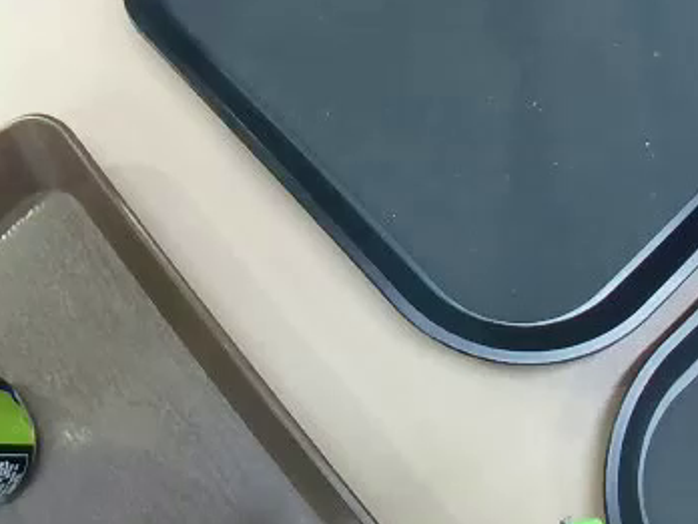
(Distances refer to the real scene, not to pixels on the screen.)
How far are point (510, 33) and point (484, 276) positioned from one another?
0.096 m

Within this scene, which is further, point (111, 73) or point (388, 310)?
point (111, 73)

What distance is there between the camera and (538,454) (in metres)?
0.229

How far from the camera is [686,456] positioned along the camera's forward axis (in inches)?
8.70

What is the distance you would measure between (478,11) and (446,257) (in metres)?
0.100

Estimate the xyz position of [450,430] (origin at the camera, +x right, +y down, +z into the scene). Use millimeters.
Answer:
(34, 56, 235)

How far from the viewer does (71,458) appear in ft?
0.807

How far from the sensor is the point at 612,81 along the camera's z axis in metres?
0.255

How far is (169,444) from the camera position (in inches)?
9.55

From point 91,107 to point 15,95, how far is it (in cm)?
4.1

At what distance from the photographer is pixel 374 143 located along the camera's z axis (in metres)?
0.260

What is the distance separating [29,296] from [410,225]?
0.485 feet

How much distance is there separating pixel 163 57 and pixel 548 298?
0.567 ft

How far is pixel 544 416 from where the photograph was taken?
23.2cm

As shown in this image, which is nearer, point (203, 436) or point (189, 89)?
point (203, 436)

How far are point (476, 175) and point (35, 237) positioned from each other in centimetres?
17.0

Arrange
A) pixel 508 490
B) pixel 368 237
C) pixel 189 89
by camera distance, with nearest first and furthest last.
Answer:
pixel 508 490 → pixel 368 237 → pixel 189 89

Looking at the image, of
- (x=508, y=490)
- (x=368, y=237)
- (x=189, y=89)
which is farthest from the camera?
(x=189, y=89)

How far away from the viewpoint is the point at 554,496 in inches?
8.88

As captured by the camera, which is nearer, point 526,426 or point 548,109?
point 526,426

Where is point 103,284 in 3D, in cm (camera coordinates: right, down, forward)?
(-9.1, 0.7, 25.9)

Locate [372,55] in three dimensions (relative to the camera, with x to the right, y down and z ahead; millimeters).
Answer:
(9, -79, 268)

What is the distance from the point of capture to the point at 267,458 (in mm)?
238
